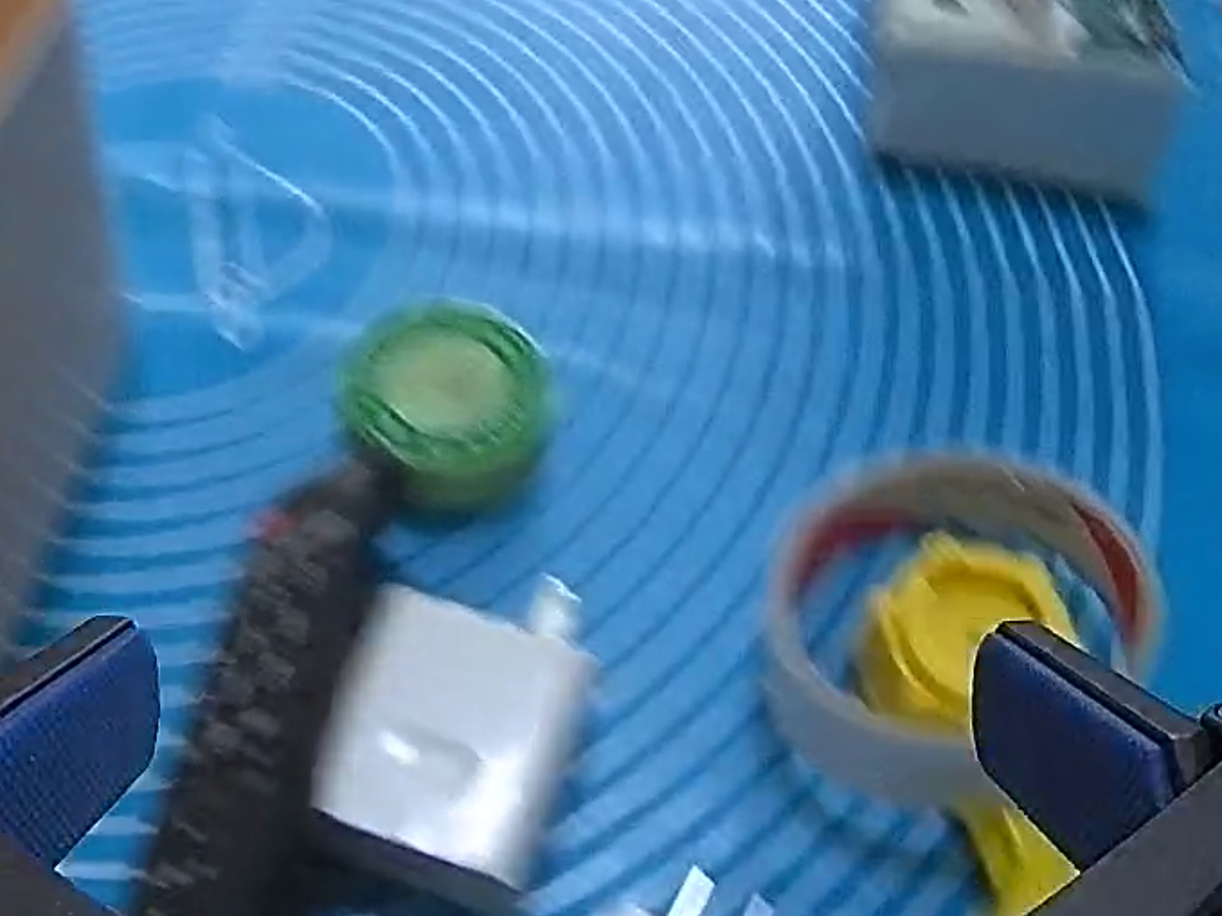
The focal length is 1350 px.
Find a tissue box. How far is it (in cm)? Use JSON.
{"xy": [1026, 0], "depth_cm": 36.0}
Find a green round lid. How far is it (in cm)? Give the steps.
Pixel: (445, 405)
Endpoints: (373, 324), (529, 479)
Span in pixels = √((529 - 373)² + (479 - 324)²) = 220 px
Real span ≈ 5.2 cm
Distance = focal length · real span / span in pixels = 1350 · 5.2 / 220 = 31.9 cm
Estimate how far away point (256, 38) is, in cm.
41.8
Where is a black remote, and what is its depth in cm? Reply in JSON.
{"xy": [261, 720], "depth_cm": 22.7}
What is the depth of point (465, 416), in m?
0.299
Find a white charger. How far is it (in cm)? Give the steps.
Pixel: (441, 747)
Endpoints: (335, 700), (562, 777)
Span in pixels = √((562 - 335)² + (777 - 700)²) = 240 px
Real span ≈ 4.4 cm
Distance = focal length · real span / span in pixels = 1350 · 4.4 / 240 = 24.8 cm
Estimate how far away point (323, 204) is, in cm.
36.9
